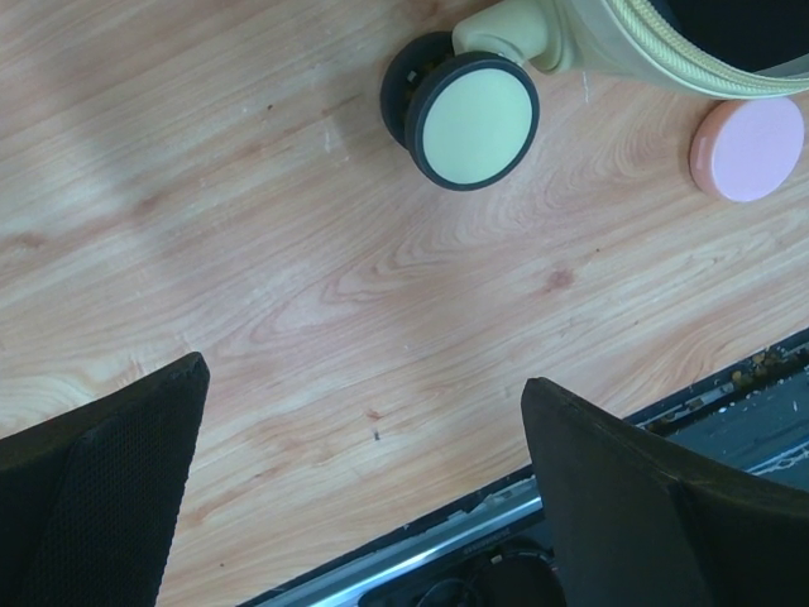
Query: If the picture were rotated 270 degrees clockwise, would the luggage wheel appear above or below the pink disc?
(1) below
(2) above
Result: 1
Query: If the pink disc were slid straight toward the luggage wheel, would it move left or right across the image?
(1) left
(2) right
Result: 1
